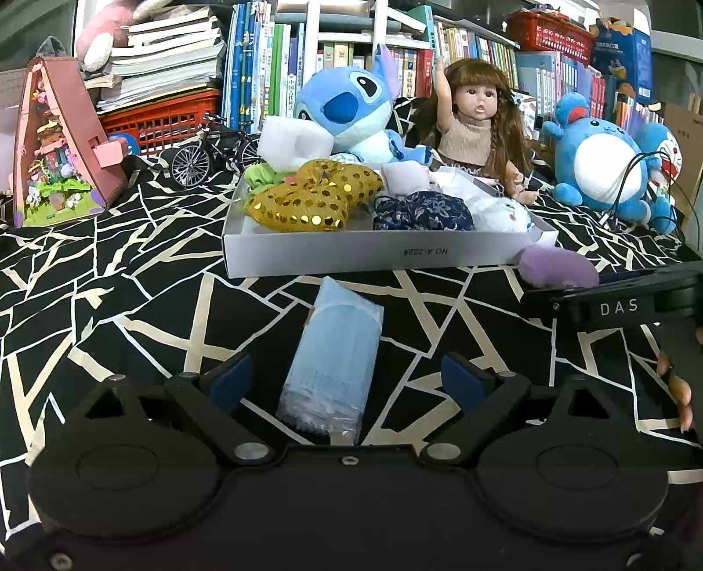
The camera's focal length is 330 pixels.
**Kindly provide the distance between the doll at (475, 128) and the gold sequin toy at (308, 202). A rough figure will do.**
36 cm.

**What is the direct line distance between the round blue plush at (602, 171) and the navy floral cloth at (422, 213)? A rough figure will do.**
42 cm.

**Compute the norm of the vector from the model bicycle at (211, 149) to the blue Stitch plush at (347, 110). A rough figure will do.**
21 cm.

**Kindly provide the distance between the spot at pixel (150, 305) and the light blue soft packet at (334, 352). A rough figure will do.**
13 cm.

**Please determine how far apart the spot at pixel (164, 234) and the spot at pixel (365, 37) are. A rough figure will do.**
43 cm.

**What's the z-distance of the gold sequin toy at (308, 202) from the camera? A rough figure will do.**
22 cm.

